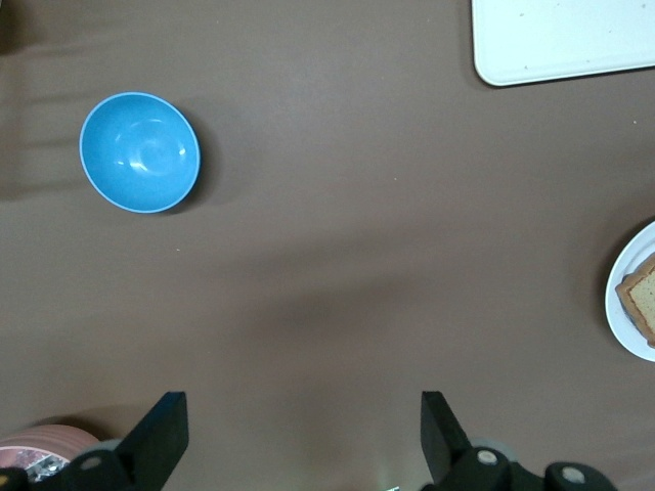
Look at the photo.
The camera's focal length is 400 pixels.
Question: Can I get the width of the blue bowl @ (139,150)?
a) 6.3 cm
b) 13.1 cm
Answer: b

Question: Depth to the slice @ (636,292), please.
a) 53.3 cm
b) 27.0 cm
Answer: a

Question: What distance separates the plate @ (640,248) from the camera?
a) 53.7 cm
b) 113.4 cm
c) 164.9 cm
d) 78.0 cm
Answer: a

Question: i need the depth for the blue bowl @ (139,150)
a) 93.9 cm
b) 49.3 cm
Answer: b

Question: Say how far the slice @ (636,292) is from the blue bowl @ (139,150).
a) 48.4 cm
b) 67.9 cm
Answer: b

